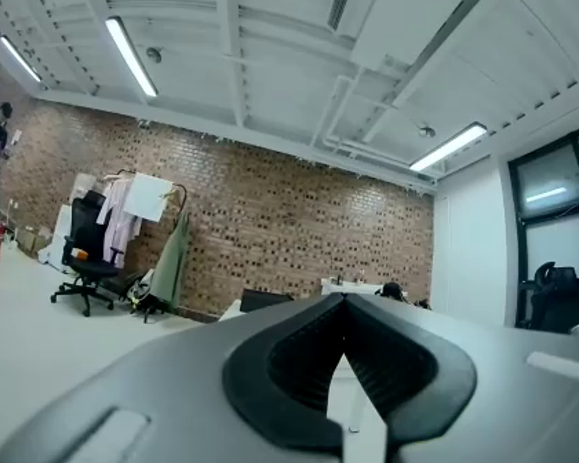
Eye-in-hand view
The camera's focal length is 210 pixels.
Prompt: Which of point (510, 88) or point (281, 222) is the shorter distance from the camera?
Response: point (510, 88)

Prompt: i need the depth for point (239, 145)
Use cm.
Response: 285 cm

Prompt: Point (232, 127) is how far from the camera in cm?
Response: 285 cm

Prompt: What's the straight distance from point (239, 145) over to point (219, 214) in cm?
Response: 102 cm

